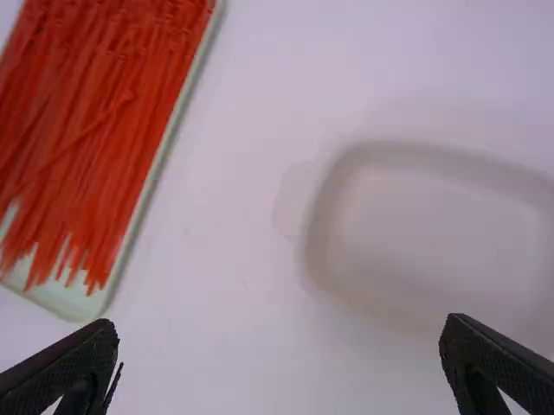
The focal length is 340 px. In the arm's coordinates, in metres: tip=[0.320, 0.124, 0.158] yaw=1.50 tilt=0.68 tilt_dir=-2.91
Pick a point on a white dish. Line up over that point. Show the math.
White dish: at (320, 241)
Spot straight below the gripper: (337, 296)
Offset right in the image: about -0.013 m
Offset up in the image: about 0.046 m
Image right, in the arm's axes = (cos(yaw), sin(yaw)) = (cos(1.50), sin(1.50)) = (0.071, 0.997)
Image up, in the arm's axes = (-sin(yaw), cos(yaw)) = (-0.997, 0.071)
Move = offset right * image right + offset up * image up = -0.013 * (0.071, 0.997) + 0.046 * (-0.997, 0.071) = (-0.047, -0.010) m
Goal = tip + move = (0.320, 0.124) + (-0.047, -0.010) = (0.273, 0.114) m
Distance to move = sqrt((-0.047)^2 + (-0.010)^2) = 0.048 m
Lined up already (within 0.02 m)? 0.048 >= 0.02, so no
